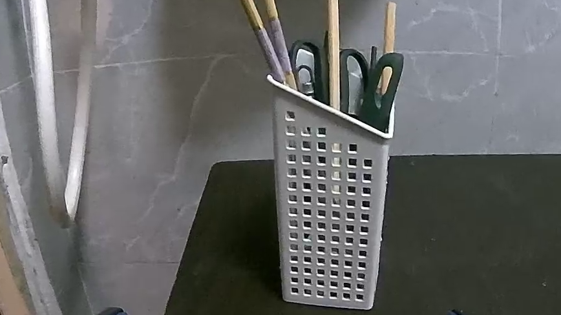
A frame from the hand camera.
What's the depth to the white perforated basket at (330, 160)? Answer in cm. Roughly 31.2 centimeters from the viewpoint.
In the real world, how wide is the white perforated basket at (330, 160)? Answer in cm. Somewhere near 7.4 centimeters.
